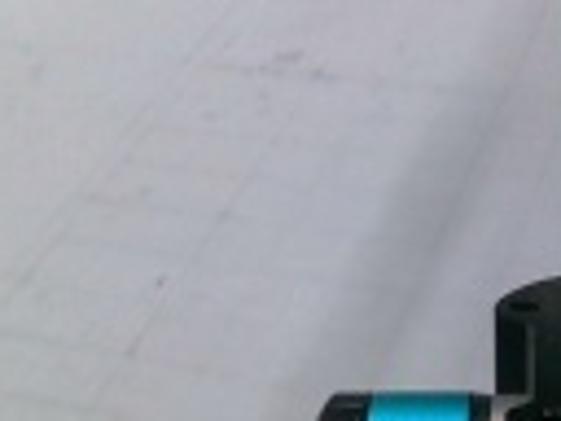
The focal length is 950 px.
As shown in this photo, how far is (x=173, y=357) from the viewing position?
0.910ft

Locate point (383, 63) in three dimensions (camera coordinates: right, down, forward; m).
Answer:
(0.040, -0.055, 0.368)

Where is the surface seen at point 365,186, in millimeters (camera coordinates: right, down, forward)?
(28, -8, 315)

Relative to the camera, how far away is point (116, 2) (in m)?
0.443

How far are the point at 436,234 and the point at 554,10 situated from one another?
0.134 metres

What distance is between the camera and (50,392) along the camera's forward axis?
0.912 feet

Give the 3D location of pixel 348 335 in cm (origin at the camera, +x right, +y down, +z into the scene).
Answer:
(1.9, 3.5, 26.8)

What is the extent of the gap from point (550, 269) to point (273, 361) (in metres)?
0.083

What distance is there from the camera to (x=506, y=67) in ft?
1.150

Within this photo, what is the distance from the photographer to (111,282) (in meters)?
0.306

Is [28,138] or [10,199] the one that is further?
[28,138]

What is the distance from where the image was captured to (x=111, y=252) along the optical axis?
318 mm

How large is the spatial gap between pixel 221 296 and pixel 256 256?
0.018m

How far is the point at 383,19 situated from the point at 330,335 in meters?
0.167

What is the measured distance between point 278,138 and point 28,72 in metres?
0.118

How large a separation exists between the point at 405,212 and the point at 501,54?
0.305ft

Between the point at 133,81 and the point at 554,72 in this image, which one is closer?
the point at 554,72

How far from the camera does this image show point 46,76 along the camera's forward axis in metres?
0.405

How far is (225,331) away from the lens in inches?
11.04

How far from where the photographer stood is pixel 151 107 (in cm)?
37.5
